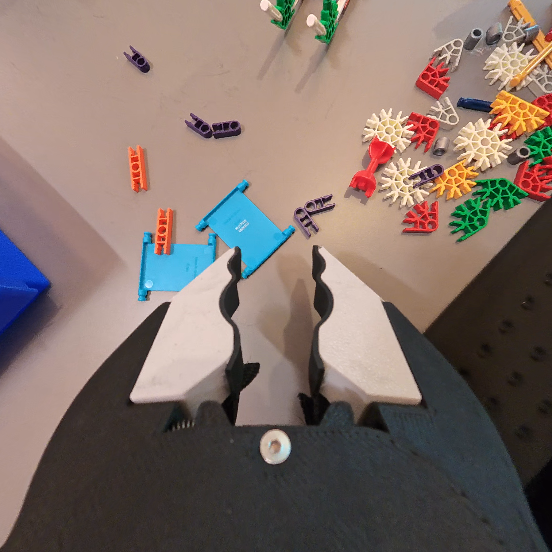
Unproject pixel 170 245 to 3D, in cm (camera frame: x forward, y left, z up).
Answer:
(20.0, 8.5, 2.5)

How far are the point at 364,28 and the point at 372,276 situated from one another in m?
0.21

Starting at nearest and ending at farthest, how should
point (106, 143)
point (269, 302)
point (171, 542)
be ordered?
point (171, 542)
point (269, 302)
point (106, 143)

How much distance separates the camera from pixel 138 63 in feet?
0.71

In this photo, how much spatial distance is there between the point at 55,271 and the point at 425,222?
11.69 inches

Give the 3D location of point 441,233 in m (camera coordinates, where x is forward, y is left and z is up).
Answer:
(0.188, -0.127, 0.033)

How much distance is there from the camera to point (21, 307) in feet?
0.57

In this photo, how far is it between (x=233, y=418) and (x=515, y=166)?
286mm

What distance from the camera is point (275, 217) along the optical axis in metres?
0.20

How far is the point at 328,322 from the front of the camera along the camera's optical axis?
8.3 cm

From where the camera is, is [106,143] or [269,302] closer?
[269,302]

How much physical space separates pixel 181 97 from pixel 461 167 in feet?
0.78

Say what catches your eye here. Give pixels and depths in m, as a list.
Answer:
- table (79, 92): 0.221 m

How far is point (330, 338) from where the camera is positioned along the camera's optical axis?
0.254 ft

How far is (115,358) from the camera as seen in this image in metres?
0.07

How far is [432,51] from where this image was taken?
203mm

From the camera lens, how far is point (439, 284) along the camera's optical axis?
18.4cm

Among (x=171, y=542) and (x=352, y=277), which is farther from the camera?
(x=352, y=277)
